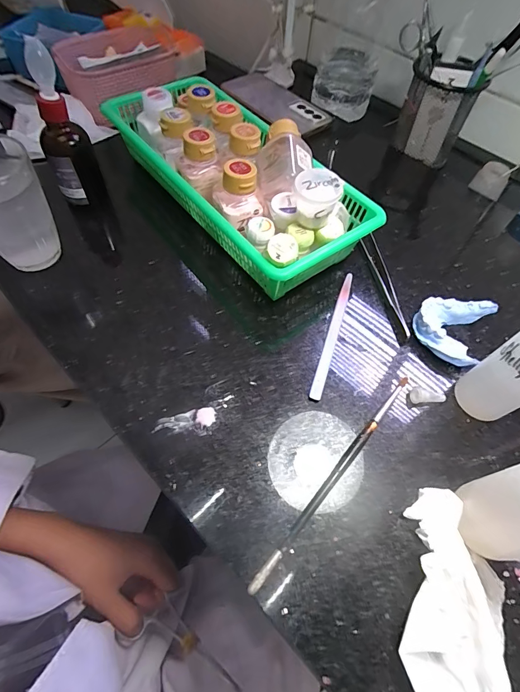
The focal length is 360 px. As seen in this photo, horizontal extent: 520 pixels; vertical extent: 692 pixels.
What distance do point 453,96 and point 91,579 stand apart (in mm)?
621

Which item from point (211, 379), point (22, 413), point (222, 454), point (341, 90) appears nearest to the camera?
point (222, 454)

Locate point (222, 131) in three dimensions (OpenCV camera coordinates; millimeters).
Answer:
(-37, -213, 357)

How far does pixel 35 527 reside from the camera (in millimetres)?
332

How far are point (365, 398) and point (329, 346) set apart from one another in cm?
5.2

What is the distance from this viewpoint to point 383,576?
0.224 metres

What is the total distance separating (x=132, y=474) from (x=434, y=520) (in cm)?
38.3

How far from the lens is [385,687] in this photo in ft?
0.644

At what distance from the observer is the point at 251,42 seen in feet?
2.157

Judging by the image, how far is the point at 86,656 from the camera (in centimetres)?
24.6

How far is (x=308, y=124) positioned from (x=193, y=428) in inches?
16.62

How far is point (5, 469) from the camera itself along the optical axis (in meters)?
0.350

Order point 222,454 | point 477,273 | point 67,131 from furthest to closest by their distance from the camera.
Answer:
1. point 477,273
2. point 67,131
3. point 222,454

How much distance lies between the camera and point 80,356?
0.952ft

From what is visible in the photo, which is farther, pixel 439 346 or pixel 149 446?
pixel 439 346

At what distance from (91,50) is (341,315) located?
0.581 metres

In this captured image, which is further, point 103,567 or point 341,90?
point 341,90

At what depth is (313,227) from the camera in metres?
0.304

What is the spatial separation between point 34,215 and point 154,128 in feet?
0.536

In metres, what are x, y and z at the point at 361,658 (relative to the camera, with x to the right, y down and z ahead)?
(0.057, 0.176, 0.202)

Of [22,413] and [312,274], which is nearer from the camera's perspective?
[312,274]

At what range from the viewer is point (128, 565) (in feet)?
1.118

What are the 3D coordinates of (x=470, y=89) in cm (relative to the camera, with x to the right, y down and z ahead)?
(23.3, -28.4, 39.9)
